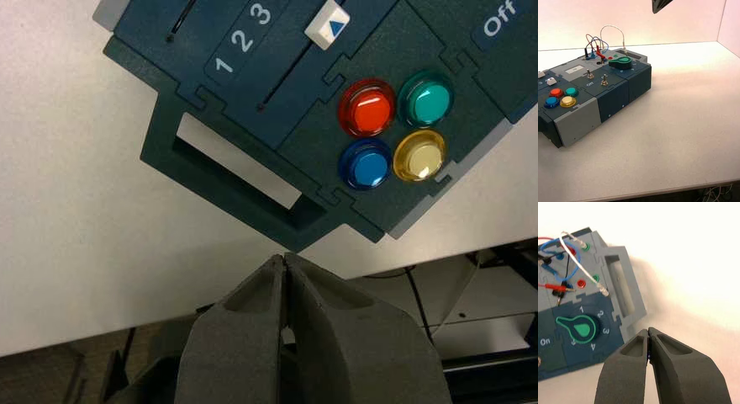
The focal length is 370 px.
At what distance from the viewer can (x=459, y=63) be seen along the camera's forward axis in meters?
0.201

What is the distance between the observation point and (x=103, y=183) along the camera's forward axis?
0.293 metres

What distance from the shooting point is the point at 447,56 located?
198 mm

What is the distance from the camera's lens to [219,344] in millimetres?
73

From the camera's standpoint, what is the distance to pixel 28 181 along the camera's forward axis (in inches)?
11.13

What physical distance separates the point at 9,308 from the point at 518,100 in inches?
17.49

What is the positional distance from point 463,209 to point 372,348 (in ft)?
1.099

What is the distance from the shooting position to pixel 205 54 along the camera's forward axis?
17.9 cm

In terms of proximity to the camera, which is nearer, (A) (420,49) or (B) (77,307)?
(A) (420,49)

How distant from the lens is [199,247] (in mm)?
336

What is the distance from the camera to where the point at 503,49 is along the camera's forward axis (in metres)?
0.202

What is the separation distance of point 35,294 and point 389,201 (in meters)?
0.325

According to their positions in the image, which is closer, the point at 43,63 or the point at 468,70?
the point at 468,70

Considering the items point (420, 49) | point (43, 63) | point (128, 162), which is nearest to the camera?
point (420, 49)

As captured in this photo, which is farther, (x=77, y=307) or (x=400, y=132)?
(x=77, y=307)

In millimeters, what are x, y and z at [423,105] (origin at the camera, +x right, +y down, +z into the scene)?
(85, -53, 201)

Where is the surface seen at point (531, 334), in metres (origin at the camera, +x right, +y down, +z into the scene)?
(0.428, 0.216, 0.596)

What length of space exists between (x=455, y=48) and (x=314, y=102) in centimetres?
8.1

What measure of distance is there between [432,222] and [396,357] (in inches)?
12.67

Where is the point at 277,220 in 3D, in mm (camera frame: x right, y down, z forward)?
(5, 12, 232)

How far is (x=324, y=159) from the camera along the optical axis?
216 millimetres

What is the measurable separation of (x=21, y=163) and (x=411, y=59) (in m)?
0.283

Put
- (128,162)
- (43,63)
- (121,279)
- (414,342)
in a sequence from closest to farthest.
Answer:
(414,342)
(43,63)
(128,162)
(121,279)
